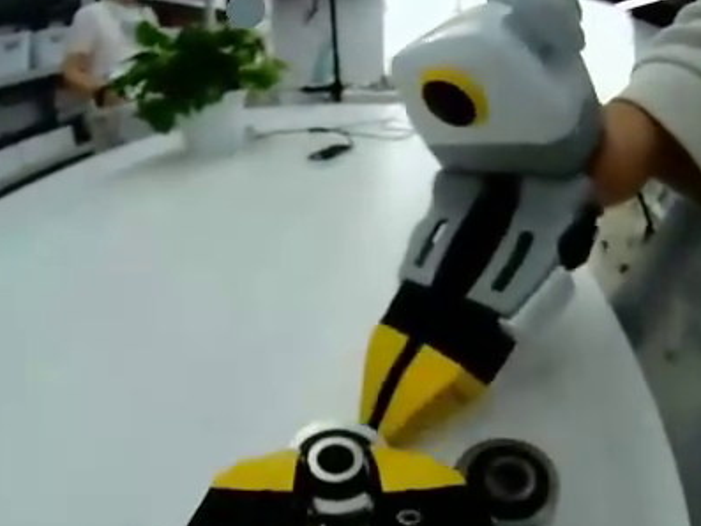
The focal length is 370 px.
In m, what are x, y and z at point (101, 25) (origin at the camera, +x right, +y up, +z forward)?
(-0.949, 0.947, 1.003)

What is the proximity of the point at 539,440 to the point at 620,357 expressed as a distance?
93mm

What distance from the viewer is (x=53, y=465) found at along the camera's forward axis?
11.5 centimetres

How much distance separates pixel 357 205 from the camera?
0.40 m

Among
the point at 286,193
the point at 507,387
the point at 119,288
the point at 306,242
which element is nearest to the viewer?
the point at 507,387

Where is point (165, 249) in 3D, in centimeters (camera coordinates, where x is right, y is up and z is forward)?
(-17.1, 1.4, 31.8)

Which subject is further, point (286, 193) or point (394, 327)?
point (286, 193)

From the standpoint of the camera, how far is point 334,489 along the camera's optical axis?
0.11 m

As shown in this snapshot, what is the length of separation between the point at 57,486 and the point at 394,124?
105.0 centimetres

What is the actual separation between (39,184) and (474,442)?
1.07 m

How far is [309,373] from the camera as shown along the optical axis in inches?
7.24

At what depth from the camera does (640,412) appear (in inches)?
5.61

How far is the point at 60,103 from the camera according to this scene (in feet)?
6.41

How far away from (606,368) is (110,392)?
0.28m

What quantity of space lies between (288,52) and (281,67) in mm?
4590

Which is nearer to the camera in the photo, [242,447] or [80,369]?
[242,447]

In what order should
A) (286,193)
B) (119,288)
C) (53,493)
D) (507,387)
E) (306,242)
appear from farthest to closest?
1. (286,193)
2. (306,242)
3. (119,288)
4. (507,387)
5. (53,493)

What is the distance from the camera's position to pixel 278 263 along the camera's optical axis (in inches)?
11.26

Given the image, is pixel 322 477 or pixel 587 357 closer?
pixel 322 477

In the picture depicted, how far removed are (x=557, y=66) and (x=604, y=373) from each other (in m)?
0.16

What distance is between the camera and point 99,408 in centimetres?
15.2

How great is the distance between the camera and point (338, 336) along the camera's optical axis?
0.21m

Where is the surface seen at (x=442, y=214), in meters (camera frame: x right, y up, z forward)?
(0.043, 0.023, 0.169)
